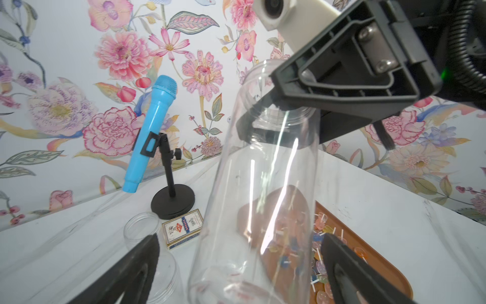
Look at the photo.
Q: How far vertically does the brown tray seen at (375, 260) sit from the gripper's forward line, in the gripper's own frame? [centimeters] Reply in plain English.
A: A correction of 26.4 centimeters down.
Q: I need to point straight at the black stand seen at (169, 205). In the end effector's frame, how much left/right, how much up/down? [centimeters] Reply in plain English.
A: You'd move 18.3 centimeters to the left and 23.3 centimeters down.
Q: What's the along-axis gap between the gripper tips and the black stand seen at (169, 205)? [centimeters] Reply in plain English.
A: 26.8 centimeters ahead.
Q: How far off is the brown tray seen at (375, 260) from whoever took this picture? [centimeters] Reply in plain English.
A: Maybe 35.1 centimeters.
